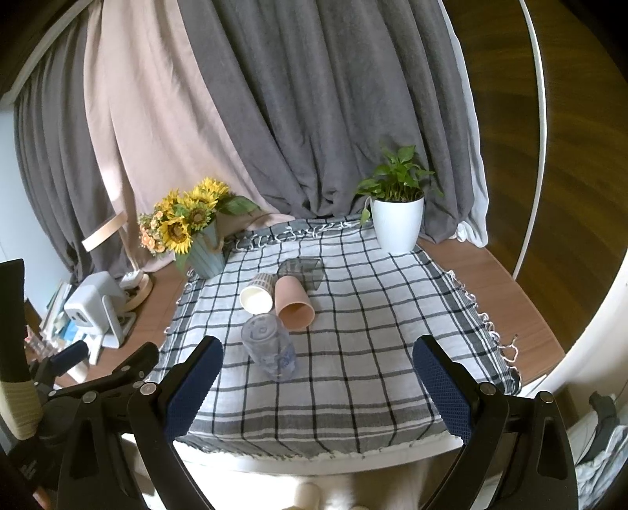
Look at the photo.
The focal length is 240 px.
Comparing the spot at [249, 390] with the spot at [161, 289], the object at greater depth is the spot at [161, 289].
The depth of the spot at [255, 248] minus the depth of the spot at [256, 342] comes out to 44 centimetres.
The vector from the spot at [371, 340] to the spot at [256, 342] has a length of 21 centimetres.
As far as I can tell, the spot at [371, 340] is 43 centimetres from the camera.
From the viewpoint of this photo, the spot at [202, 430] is 32 centimetres away.
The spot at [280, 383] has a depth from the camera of 38 centimetres.
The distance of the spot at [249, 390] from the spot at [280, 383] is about 6 centimetres.
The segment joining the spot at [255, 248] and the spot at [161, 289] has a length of 36 centimetres.
